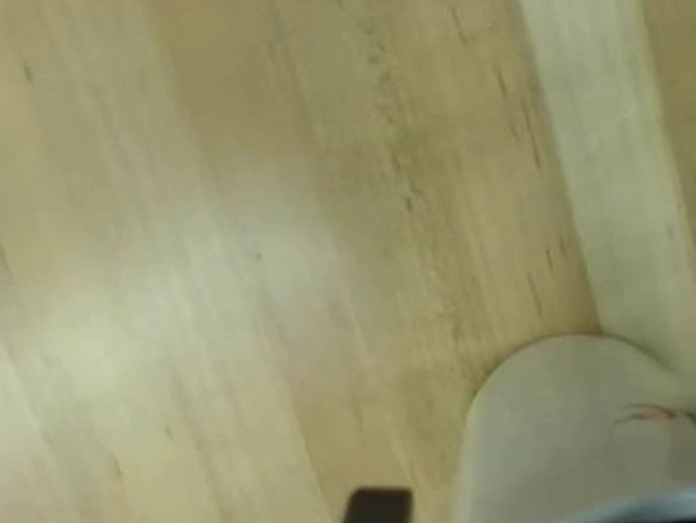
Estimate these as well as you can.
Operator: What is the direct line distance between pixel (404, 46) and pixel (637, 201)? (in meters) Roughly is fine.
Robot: 0.07 metres.
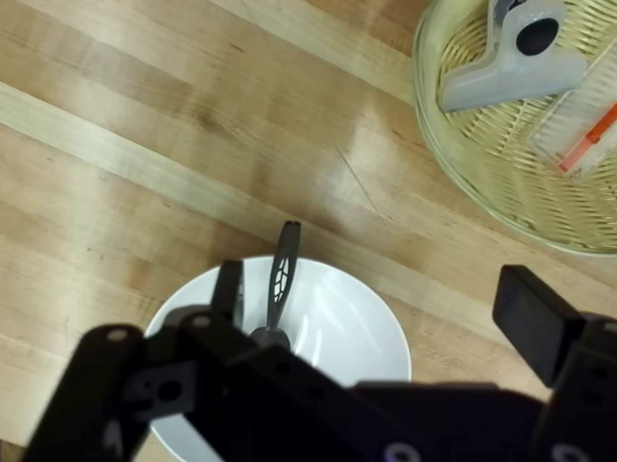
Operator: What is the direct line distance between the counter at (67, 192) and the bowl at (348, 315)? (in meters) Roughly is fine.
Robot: 0.22 metres.
